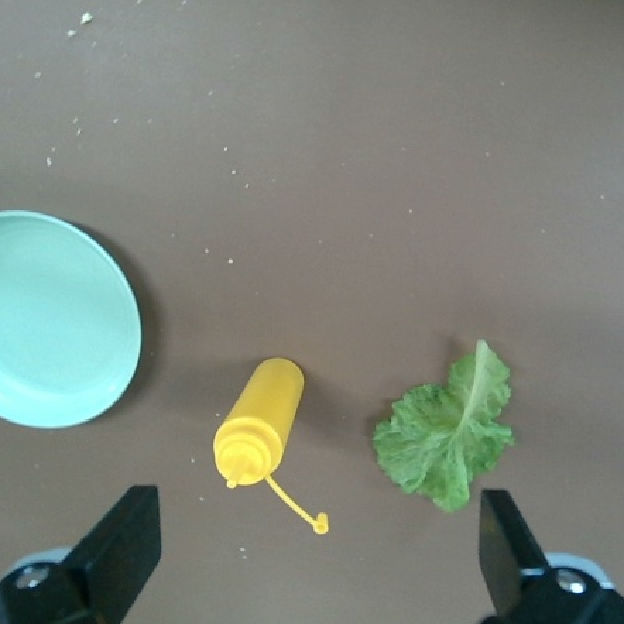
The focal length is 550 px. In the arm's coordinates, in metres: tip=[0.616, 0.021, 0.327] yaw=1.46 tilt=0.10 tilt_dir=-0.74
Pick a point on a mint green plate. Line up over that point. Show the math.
Mint green plate: pixel (33, 321)
Spot straight below the gripper: (366, 298)
Error right in the picture ≈ -0.309 m
Error up in the picture ≈ -0.020 m
Picture right, in the arm's axes = (cos(yaw), sin(yaw)) = (cos(1.46), sin(1.46)) = (0.111, 0.994)
Picture up, in the arm's axes = (-sin(yaw), cos(yaw)) = (-0.994, 0.111)
Move = error right × picture right + error up × picture up = -0.309 × (0.111, 0.994) + (-0.020) × (-0.994, 0.111) = (-0.014, -0.309) m
Target = tip + move = (0.616, 0.021) + (-0.014, -0.309) = (0.602, -0.288) m
Length of the move = √((-0.014)² + (-0.309)²) = 0.309 m
Already lined up (within 0.02 m)? 0.309 ≥ 0.02, so no
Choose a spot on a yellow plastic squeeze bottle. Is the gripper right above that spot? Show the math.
Yellow plastic squeeze bottle: pixel (249, 442)
Spot straight below the gripper: (366, 298)
Error right in the picture ≈ -0.072 m
Error up in the picture ≈ -0.068 m
Picture right, in the arm's axes = (cos(yaw), sin(yaw)) = (cos(1.46), sin(1.46)) = (0.111, 0.994)
Picture up, in the arm's axes = (-sin(yaw), cos(yaw)) = (-0.994, 0.111)
Move = error right × picture right + error up × picture up = -0.072 × (0.111, 0.994) + (-0.068) × (-0.994, 0.111) = (0.060, -0.079) m
Target = tip + move = (0.616, 0.021) + (0.060, -0.079) = (0.676, -0.058) m
Length of the move = √(0.060² + (-0.079)²) = 0.099 m
Lined up (within 0.02 m)? 0.099 ≥ 0.02, so no
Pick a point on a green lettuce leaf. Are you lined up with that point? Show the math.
Green lettuce leaf: pixel (444, 438)
Spot straight below the gripper: (366, 298)
Error right in the picture ≈ 0.068 m
Error up in the picture ≈ -0.124 m
Picture right, in the arm's axes = (cos(yaw), sin(yaw)) = (cos(1.46), sin(1.46)) = (0.111, 0.994)
Picture up, in the arm's axes = (-sin(yaw), cos(yaw)) = (-0.994, 0.111)
Move = error right × picture right + error up × picture up = 0.068 × (0.111, 0.994) + (-0.124) × (-0.994, 0.111) = (0.131, 0.054) m
Target = tip + move = (0.616, 0.021) + (0.131, 0.054) = (0.747, 0.075) m
Length of the move = √(0.131² + 0.054²) = 0.142 m
Lined up (within 0.02 m)? 0.142 ≥ 0.02, so no
